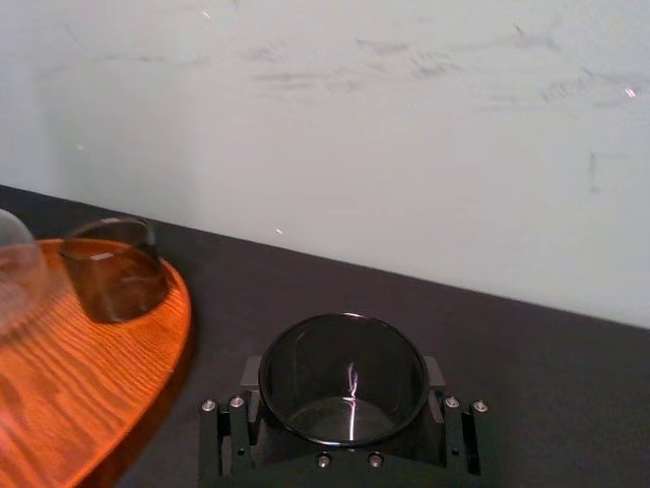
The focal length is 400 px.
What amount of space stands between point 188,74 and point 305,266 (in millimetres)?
214

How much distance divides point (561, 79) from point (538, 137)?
3.7cm

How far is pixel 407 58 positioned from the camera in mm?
284

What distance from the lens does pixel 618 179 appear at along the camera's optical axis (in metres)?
0.257

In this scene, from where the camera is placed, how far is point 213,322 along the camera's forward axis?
312 millimetres

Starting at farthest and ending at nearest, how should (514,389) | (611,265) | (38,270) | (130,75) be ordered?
(130,75) → (38,270) → (611,265) → (514,389)

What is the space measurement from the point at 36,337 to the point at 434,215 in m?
0.323

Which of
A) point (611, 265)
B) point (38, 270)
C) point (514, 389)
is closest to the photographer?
point (514, 389)

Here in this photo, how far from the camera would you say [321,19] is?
0.982 ft

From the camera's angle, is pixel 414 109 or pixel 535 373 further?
pixel 414 109

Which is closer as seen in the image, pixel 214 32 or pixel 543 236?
pixel 543 236

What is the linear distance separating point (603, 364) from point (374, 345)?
0.174 m

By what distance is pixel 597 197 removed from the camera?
10.50 inches

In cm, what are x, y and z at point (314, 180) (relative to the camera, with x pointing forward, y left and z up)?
(36.4, 1.2, 6.3)

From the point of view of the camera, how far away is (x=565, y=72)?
0.245m

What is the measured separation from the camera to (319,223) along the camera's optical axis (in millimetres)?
382

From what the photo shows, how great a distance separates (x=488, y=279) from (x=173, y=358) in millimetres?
246

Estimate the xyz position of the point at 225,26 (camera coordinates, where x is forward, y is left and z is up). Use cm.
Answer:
(33.9, 8.6, 19.1)

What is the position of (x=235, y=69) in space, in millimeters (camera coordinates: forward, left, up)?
(353, 82, 160)

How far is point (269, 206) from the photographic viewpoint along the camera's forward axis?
40.2cm

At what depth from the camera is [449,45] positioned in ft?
0.879

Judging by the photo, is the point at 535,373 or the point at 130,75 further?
the point at 130,75
